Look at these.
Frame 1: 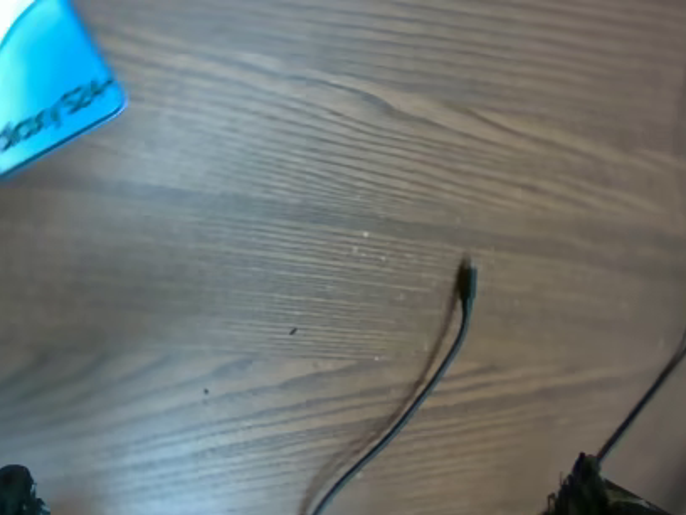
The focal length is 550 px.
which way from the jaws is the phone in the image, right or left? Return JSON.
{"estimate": "left"}
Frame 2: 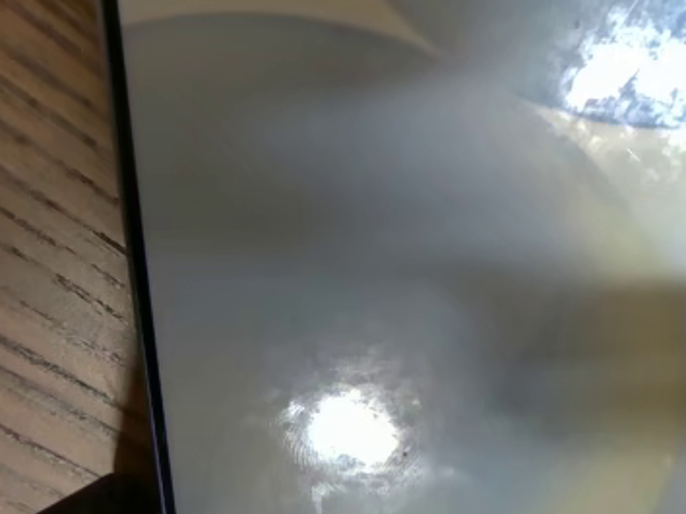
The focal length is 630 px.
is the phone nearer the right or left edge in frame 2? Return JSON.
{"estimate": "right"}
